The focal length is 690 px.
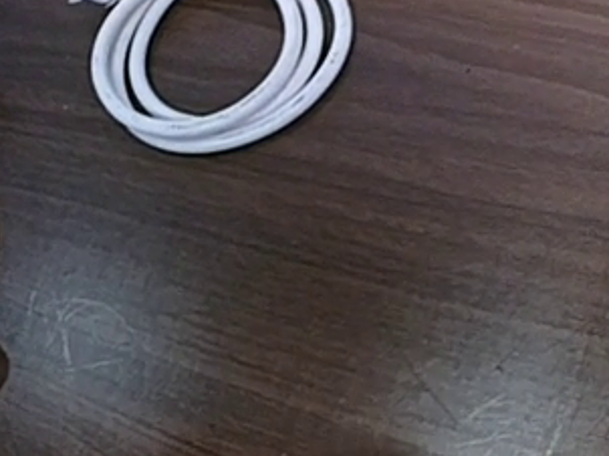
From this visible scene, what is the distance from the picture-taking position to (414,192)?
0.789 ft

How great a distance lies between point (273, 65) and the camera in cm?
27.3

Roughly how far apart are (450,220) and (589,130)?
0.210 feet

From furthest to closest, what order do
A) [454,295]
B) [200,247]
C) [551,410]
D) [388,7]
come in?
[388,7]
[200,247]
[454,295]
[551,410]

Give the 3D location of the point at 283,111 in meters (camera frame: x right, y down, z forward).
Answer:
(-0.008, -0.044, 0.255)

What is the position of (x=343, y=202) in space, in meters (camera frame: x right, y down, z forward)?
(0.014, -0.009, 0.244)

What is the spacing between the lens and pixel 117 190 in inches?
10.45

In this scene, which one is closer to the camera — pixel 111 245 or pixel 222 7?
pixel 111 245

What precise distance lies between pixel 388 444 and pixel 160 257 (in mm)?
107

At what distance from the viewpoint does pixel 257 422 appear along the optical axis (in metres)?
0.22

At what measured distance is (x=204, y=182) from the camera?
0.849 feet

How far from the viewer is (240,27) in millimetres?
284

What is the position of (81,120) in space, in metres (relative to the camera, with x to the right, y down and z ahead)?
(-0.096, -0.047, 0.283)

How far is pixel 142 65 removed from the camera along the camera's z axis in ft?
0.92

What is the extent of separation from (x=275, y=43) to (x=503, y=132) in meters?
0.10

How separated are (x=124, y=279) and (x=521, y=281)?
0.14 meters

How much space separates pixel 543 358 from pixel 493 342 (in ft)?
0.06

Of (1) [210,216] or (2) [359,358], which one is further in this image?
(1) [210,216]

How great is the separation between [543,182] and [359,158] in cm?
6.7

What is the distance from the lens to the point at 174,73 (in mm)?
281

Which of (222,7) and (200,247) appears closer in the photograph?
(200,247)

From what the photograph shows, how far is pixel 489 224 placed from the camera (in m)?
0.23

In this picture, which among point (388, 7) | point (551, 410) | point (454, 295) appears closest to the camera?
point (551, 410)
